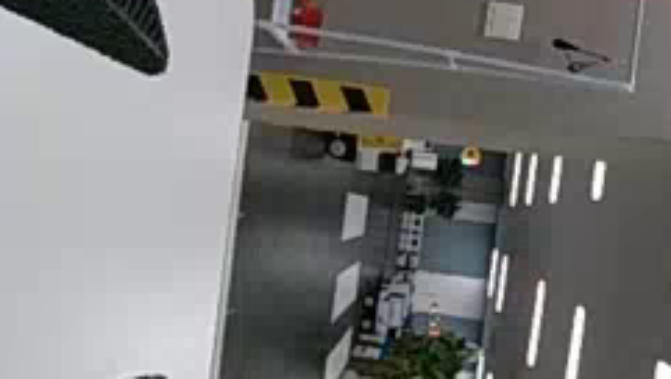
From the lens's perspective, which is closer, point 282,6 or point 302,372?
point 282,6

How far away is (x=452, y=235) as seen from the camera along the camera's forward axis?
964.2cm

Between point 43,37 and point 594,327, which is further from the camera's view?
point 594,327

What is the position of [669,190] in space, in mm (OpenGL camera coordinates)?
(2449, -5, -4162)

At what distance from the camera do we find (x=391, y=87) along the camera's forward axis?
2.130 metres

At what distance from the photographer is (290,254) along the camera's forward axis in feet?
15.508

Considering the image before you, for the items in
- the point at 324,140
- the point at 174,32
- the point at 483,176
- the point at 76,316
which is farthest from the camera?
the point at 483,176

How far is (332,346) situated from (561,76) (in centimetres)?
566.6

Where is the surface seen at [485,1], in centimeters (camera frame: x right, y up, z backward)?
(52.6, 65.2, -208.3)

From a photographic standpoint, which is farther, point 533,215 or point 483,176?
point 483,176

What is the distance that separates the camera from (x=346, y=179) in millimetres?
6676

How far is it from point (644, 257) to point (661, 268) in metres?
0.377

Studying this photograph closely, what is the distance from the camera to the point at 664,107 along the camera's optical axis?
195.6cm

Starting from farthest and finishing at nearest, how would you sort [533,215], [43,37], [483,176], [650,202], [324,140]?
[483,176]
[533,215]
[324,140]
[650,202]
[43,37]

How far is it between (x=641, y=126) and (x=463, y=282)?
26.000ft

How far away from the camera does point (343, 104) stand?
2.167 metres

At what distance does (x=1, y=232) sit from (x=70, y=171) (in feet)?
0.200

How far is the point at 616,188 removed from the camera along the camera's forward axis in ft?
18.099

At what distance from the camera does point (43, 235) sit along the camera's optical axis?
35.7 centimetres

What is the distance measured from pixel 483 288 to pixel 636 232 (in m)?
4.990

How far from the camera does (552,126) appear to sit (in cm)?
202.1

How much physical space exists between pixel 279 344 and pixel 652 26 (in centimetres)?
356.9

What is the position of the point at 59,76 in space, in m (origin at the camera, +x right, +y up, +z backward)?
(-0.151, 0.062, -0.358)
